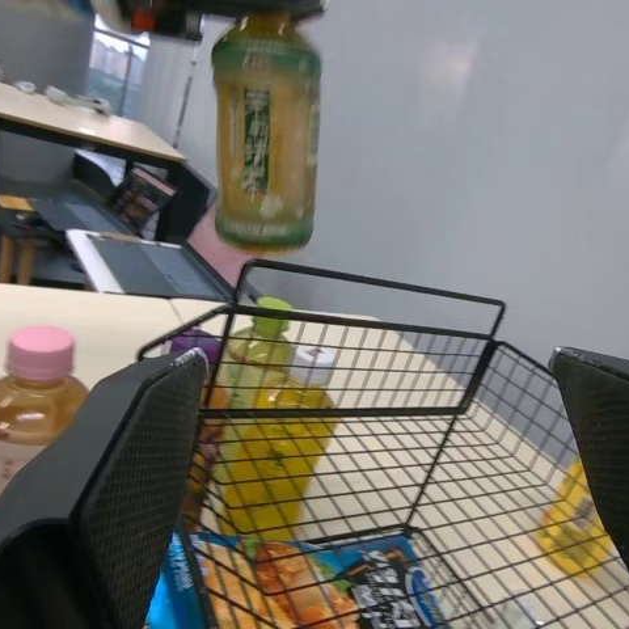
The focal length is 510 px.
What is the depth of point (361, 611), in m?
0.256
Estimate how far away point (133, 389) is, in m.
0.073
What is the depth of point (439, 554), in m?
0.340
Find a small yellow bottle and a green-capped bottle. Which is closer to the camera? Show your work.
Small yellow bottle: at (269, 471), depth ≈ 33.9 cm
Green-capped bottle: at (266, 68), depth ≈ 23.8 cm
Depths: 23.8 < 33.9
Closer to the camera: green-capped bottle
